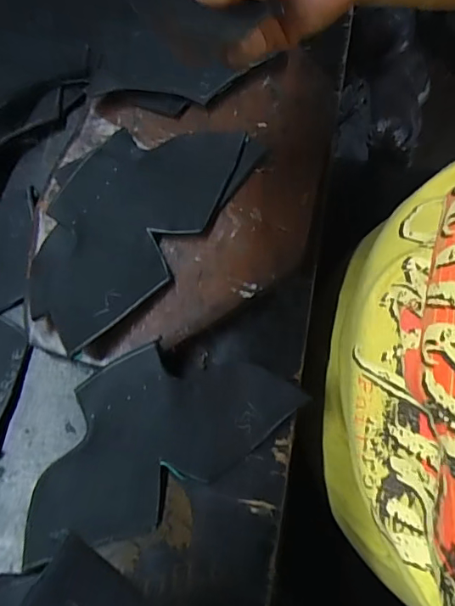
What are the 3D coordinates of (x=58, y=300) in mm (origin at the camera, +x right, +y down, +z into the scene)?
(-101, -1, 283)

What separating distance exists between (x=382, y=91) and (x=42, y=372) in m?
1.122

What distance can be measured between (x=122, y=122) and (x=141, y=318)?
146 mm

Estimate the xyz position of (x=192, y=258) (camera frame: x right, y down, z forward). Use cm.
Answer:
(-2.2, -2.8, 30.0)

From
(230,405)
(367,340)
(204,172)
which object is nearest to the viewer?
(367,340)

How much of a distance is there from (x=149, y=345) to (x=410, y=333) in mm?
144

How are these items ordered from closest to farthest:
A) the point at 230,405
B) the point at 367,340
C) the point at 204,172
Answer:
the point at 367,340 → the point at 230,405 → the point at 204,172

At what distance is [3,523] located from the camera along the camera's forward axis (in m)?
0.273

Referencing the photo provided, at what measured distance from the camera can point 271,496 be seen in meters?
0.272

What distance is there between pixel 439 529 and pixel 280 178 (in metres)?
0.221

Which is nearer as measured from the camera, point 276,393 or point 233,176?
point 276,393

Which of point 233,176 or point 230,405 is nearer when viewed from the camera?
point 230,405

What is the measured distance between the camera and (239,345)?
30.2 cm

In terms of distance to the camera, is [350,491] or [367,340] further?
[350,491]

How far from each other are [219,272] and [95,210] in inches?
3.48

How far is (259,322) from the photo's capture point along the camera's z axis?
0.305m

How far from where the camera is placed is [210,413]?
278 mm

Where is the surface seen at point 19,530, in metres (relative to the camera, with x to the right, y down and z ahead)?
(-0.119, 0.130, 0.271)

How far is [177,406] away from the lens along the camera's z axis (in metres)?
0.275

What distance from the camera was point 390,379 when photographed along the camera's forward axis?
0.241m

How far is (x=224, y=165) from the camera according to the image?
0.314 m

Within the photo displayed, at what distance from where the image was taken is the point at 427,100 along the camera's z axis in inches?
44.99

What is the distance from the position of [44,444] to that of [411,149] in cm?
102.1
